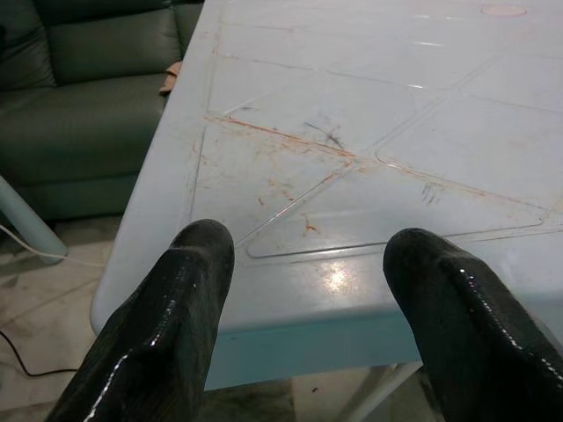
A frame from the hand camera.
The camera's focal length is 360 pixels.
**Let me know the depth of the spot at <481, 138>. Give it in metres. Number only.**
0.220

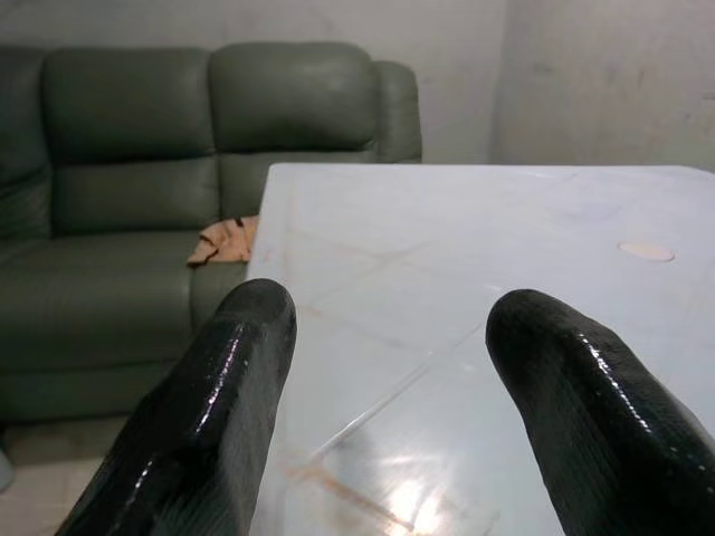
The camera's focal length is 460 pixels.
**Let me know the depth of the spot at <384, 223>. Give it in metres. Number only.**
0.518

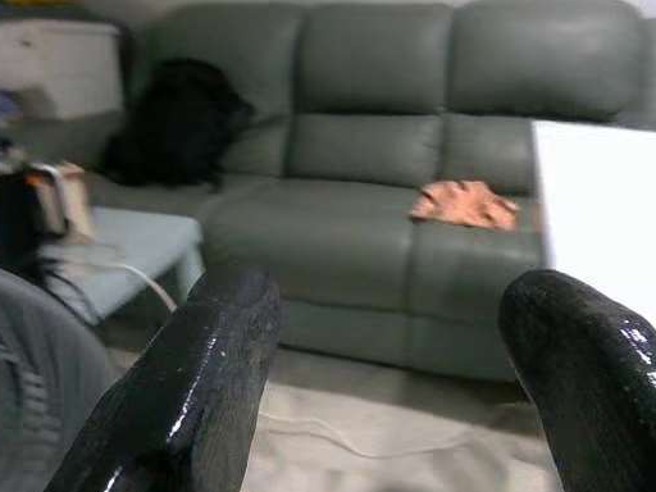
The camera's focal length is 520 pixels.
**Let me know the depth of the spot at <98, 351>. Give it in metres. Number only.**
0.321

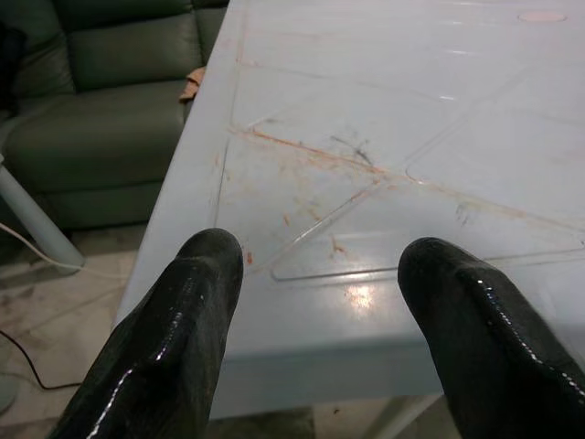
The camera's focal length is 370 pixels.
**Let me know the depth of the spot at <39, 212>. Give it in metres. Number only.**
1.029

